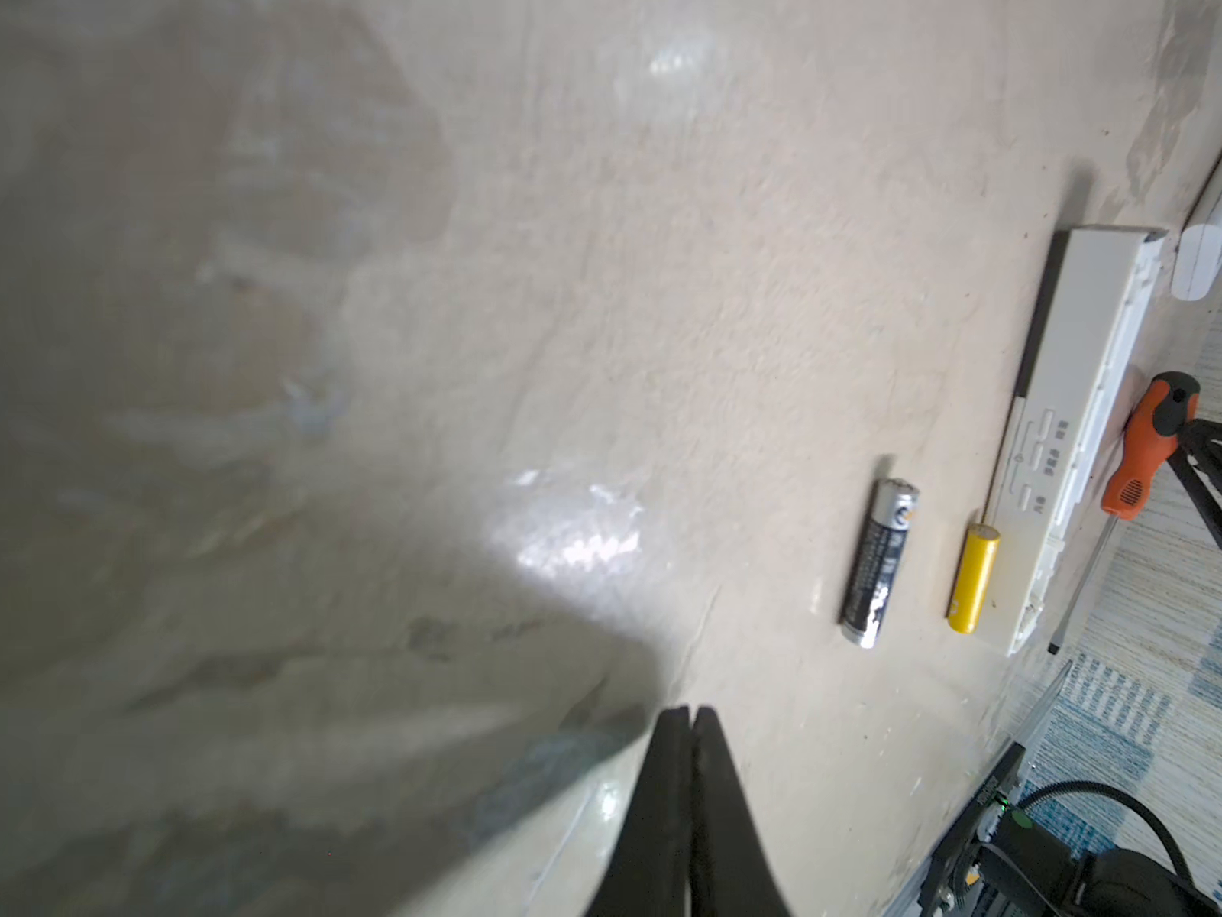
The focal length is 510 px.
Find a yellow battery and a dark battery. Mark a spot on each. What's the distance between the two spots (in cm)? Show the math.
Yellow battery: pixel (978, 552), depth ≈ 19.0 cm
Dark battery: pixel (887, 526), depth ≈ 13.4 cm
Gap in the image plane ≈ 5.9 cm
Depth gap = 19.0 - 13.4 = 5.6 cm
Distance = √(gap in the image plane² + depth gap²) = √(5.9² + 5.6²) = 8.1 cm
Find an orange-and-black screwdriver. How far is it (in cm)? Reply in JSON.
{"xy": [1167, 406], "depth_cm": 34.5}
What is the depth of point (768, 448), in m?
0.10
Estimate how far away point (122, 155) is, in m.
0.04
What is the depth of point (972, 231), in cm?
12.5
